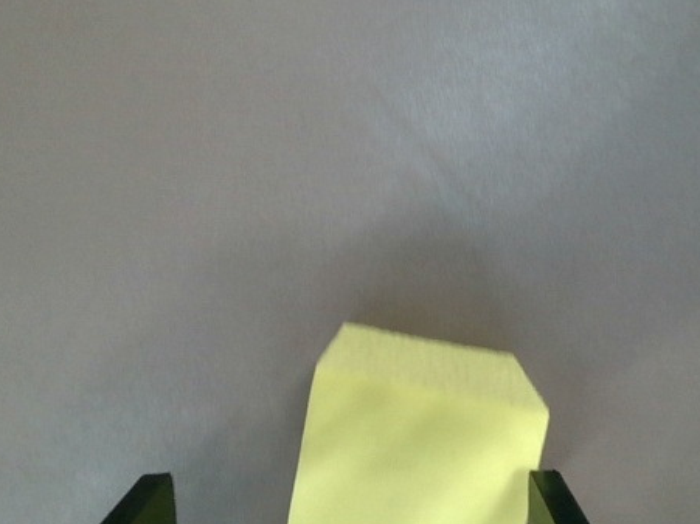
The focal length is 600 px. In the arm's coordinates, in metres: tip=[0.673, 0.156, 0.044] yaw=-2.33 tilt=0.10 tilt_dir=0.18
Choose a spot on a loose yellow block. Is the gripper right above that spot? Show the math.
Loose yellow block: pixel (410, 495)
Spot straight below the gripper: (352, 481)
Error right in the image ≈ 0.016 m
Error up in the image ≈ 0.000 m
Image right, in the arm's axes = (cos(yaw), sin(yaw)) = (cos(-2.33), sin(-2.33)) = (-0.688, -0.725)
Image up, in the arm's axes = (-sin(yaw), cos(yaw)) = (0.725, -0.688)
Move = error right * image right + error up * image up = 0.016 * (-0.688, -0.725) + 0.000 * (0.725, -0.688) = (-0.011, -0.012) m
Goal = tip + move = (0.673, 0.156) + (-0.011, -0.012) = (0.662, 0.144) m
Distance to move = sqrt((-0.011)^2 + (-0.012)^2) = 0.016 m
Lined up (within 0.02 m)? 0.016 < 0.02, so yes
